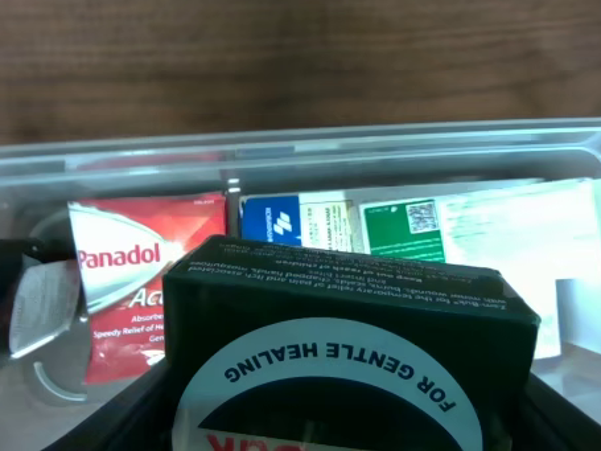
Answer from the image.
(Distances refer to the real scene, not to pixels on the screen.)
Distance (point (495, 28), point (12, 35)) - 27.7 cm.
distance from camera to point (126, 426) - 6.8 cm.
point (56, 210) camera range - 23.3 cm.
